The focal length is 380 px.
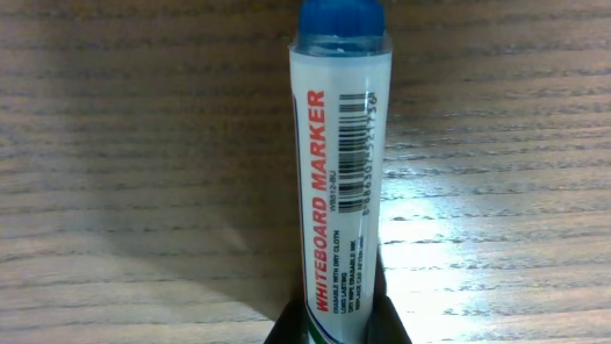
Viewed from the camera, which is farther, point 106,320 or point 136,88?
point 106,320

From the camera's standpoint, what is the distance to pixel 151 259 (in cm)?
8.6

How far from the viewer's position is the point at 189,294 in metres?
0.090

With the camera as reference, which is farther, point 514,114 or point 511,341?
point 511,341

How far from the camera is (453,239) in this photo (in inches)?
3.31

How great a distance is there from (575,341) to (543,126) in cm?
6.9

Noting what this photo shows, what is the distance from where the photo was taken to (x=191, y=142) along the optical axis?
0.242 ft

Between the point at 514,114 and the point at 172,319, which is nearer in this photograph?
the point at 514,114

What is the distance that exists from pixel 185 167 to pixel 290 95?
2.6cm

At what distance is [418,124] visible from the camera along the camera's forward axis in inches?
2.85

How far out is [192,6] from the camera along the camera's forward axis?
0.064 m

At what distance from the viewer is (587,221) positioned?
0.269 feet

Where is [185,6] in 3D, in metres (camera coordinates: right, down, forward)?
(-0.020, -0.027, 0.064)

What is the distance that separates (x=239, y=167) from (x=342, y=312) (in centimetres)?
3.6

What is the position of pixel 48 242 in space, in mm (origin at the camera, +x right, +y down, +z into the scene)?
(-55, 15, 84)

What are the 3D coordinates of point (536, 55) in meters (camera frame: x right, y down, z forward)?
(0.042, -0.021, 0.067)

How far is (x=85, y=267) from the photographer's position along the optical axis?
87 millimetres

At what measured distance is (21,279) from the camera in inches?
3.47

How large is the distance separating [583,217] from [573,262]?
1.3 centimetres

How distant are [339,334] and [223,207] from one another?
36mm

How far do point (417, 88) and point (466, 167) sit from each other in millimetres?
20
